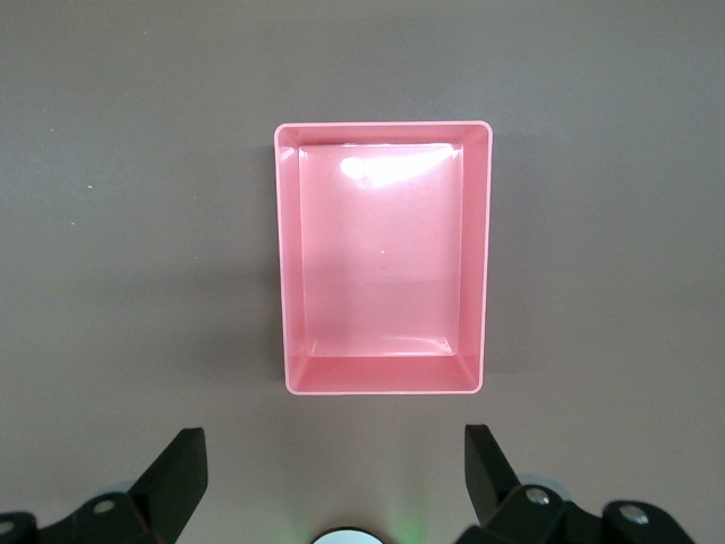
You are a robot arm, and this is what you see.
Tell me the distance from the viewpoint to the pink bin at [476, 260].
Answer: 53.9cm
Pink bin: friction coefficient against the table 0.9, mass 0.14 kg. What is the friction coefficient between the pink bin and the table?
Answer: The friction coefficient between the pink bin and the table is 0.9.
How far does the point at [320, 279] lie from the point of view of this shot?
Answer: 61.5cm
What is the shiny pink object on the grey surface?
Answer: An empty plastic bin
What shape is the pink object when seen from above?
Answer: Rectangle with rounded corners
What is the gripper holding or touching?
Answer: Nothing
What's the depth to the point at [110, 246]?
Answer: 60.8cm
